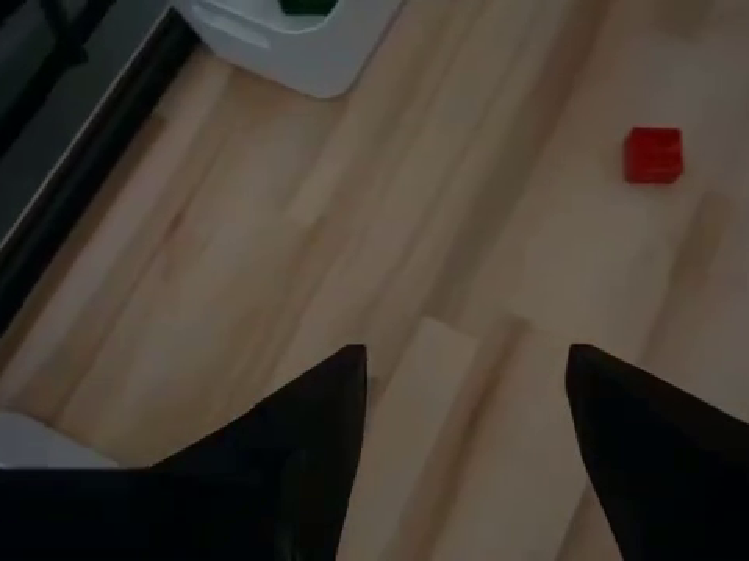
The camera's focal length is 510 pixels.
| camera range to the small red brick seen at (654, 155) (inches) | 13 |
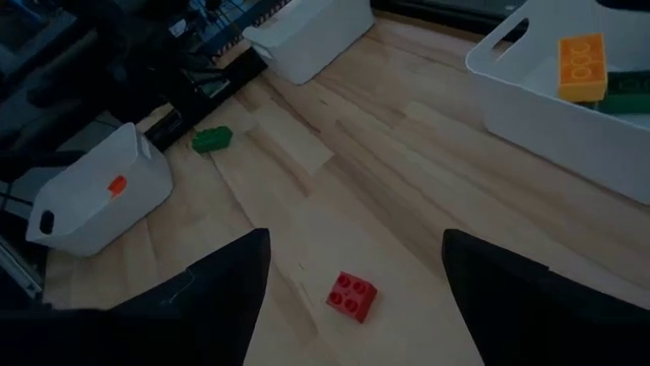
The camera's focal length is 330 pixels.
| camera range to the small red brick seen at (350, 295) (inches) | 11 |
